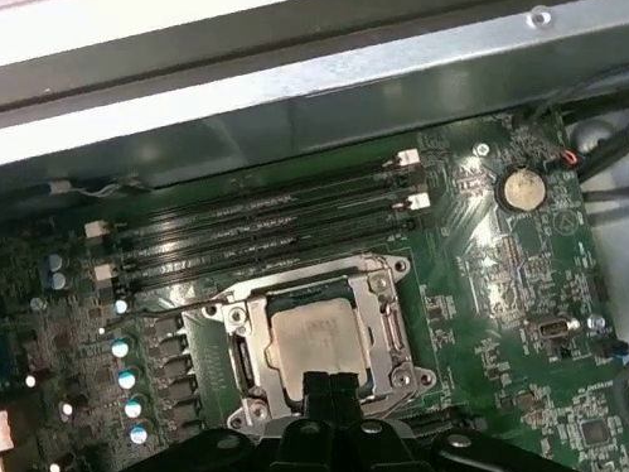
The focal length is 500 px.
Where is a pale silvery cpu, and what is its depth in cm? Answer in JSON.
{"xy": [315, 340], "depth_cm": 23.4}
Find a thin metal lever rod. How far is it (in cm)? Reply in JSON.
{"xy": [156, 312], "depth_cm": 24.1}
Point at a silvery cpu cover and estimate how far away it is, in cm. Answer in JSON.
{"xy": [383, 327], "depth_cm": 23.6}
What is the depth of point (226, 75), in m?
0.10
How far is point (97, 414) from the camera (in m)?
0.24
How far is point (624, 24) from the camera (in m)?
0.10
